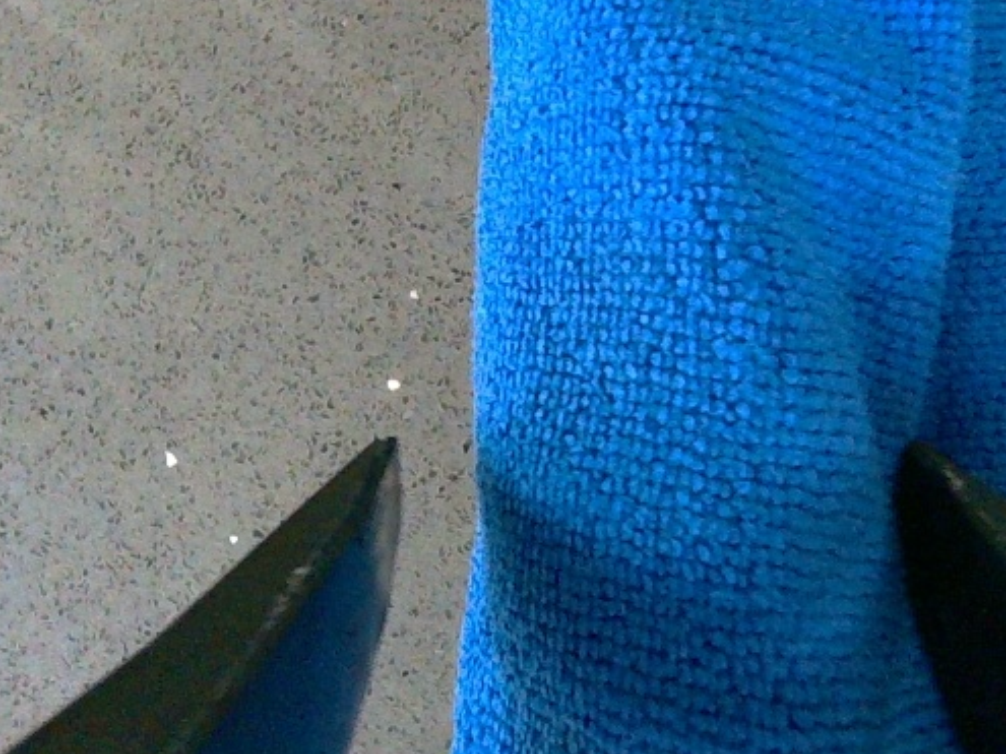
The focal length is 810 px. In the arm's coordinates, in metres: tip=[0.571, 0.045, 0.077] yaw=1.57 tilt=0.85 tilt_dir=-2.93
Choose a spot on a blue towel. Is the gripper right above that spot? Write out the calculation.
Blue towel: at (828, 187)
Going straight down, the gripper lands at: (633, 473)
Offset right in the picture ~ 0.024 m
Offset up in the picture ~ 0.029 m
Picture right, in the arm's axes = (cos(yaw), sin(yaw)) = (cos(1.57), sin(1.57)) = (0.001, 1.000)
Picture up, in the arm's axes = (-sin(yaw), cos(yaw)) = (-1.000, 0.001)
Move = offset right * picture right + offset up * picture up = 0.024 * (0.001, 1.000) + 0.029 * (-1.000, 0.001) = (-0.029, 0.024) m
New position = tip + move = (0.571, 0.045) + (-0.029, 0.024) = (0.542, 0.069) m
Distance to move = sqrt((-0.029)**2 + 0.024**2) = 0.038 m
Lined up (within 0.02 m)? 0.038 >= 0.02, so no
